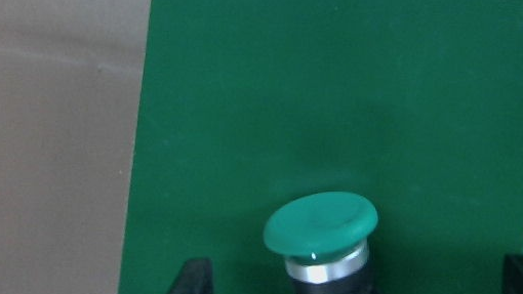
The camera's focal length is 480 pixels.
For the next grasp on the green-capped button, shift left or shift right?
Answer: left
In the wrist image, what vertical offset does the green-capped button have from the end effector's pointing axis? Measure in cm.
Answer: up 1.5
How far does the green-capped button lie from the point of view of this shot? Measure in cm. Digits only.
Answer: 15.8
